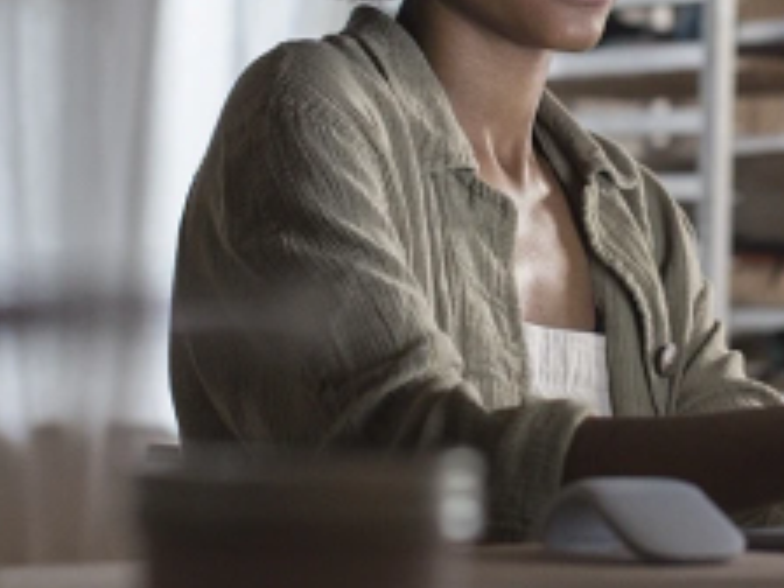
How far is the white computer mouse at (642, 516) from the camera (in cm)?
117.5
